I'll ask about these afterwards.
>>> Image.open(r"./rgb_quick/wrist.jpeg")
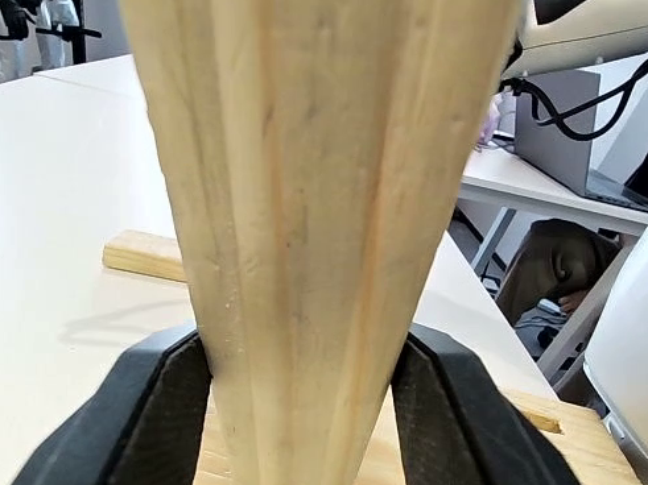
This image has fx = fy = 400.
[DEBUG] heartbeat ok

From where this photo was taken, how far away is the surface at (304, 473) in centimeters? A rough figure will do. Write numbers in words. Ten centimetres.
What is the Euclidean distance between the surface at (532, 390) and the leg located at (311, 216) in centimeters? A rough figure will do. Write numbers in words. Thirty centimetres.
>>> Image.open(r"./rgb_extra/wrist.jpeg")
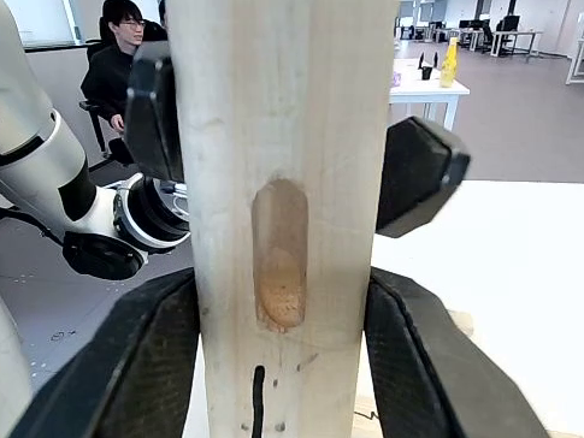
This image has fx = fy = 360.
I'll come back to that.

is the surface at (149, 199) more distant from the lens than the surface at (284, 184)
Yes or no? Yes.
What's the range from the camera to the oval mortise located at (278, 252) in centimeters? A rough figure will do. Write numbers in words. Eight centimetres.
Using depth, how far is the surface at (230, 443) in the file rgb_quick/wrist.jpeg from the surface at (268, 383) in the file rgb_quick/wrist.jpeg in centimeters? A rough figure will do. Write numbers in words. Three centimetres.
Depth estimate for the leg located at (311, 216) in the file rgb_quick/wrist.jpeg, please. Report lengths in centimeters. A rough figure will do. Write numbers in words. Six centimetres.
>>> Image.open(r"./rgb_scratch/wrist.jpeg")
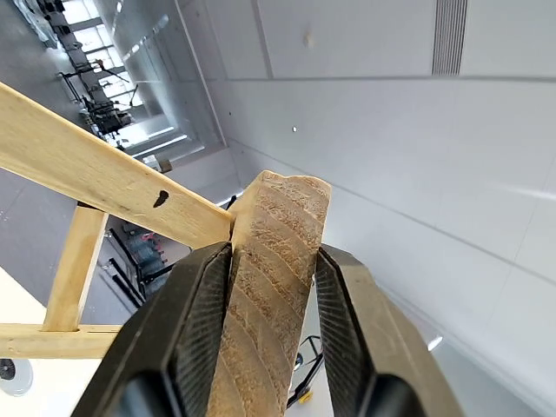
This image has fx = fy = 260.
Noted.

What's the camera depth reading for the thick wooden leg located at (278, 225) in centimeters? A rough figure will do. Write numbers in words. Ten centimetres.
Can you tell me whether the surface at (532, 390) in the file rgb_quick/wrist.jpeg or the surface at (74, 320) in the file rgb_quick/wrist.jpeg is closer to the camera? The surface at (74, 320) in the file rgb_quick/wrist.jpeg.
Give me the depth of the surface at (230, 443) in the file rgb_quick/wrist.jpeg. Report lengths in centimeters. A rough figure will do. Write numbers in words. Ten centimetres.
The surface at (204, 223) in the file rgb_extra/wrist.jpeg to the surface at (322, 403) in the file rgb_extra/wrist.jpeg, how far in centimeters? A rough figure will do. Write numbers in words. Five centimetres.
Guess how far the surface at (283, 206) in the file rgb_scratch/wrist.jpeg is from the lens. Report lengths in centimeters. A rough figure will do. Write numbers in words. Ten centimetres.
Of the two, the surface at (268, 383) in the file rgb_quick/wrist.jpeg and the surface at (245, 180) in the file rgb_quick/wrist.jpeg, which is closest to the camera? The surface at (245, 180) in the file rgb_quick/wrist.jpeg.
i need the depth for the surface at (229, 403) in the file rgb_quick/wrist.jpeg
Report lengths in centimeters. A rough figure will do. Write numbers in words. Nine centimetres.
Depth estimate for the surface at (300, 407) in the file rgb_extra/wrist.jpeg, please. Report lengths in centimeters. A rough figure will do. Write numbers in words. Nine centimetres.
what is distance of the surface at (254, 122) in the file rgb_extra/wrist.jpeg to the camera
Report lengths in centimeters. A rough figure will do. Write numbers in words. Seven centimetres.
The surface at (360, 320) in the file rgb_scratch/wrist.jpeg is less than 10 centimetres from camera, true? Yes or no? Yes.
